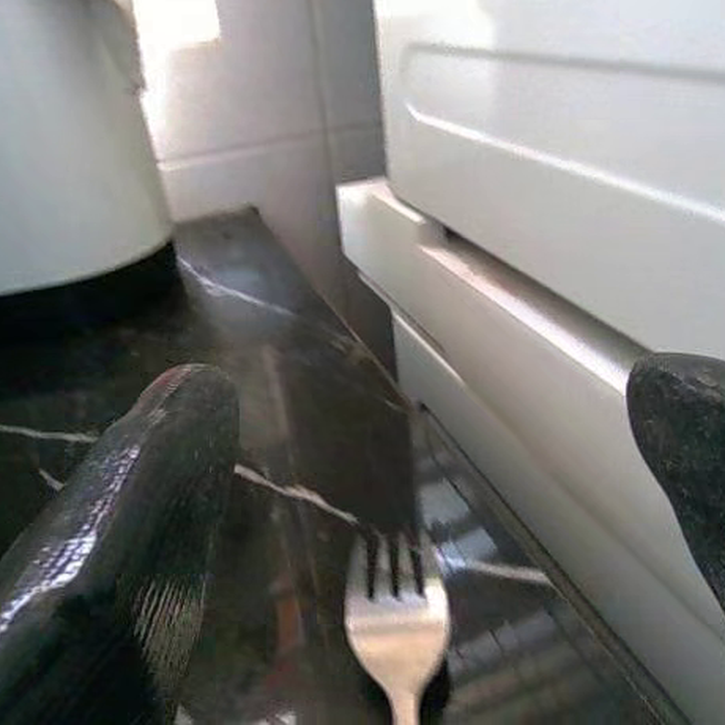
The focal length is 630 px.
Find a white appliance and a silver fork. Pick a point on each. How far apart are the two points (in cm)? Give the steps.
White appliance: pixel (628, 150), depth: about 18.5 cm
Silver fork: pixel (396, 598), depth: about 16.4 cm
Gap in the image plane: about 14.1 cm
Depth gap = 18.5 - 16.4 = 2.1 cm
Total distance = sqrt(gap in the image plane^2 + depth gap^2) = sqrt(14.1^2 + 2.1^2) = 14.3 cm
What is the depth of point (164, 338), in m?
0.329
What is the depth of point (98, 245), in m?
0.345
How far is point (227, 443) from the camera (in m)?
0.095
